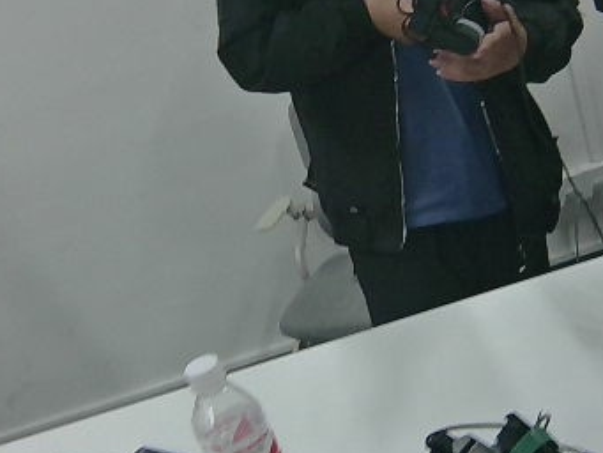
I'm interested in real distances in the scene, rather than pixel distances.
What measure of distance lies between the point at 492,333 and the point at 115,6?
158.1 centimetres

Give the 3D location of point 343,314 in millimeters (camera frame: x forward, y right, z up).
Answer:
(1918, 100, -204)

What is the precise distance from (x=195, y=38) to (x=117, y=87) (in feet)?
0.839

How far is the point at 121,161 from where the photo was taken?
2372 millimetres

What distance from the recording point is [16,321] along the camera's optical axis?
2533 millimetres

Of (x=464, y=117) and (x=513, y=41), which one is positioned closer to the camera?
(x=513, y=41)

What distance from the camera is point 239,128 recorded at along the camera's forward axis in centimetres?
234.4

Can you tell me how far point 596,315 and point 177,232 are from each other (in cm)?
164.2

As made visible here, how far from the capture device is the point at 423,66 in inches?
51.16

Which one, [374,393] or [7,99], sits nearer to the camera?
[374,393]

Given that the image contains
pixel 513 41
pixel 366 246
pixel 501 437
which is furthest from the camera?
pixel 366 246

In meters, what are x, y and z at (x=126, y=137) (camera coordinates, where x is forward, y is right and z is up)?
(2.347, -0.487, 0.251)

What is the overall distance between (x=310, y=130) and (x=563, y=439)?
0.724 m

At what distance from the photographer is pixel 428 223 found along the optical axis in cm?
138.1

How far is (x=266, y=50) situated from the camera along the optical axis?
49.58 inches

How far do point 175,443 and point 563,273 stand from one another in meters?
0.553

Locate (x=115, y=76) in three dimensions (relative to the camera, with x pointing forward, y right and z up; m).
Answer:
(2.290, -0.504, 0.409)

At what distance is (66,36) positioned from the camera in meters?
2.249

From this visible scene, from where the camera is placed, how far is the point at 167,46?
89.09 inches

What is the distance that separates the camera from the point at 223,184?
2402 millimetres

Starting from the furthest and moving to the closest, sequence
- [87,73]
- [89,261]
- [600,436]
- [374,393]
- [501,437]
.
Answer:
1. [89,261]
2. [87,73]
3. [374,393]
4. [600,436]
5. [501,437]

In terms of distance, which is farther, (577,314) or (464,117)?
(464,117)

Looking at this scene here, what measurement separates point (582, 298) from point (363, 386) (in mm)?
302
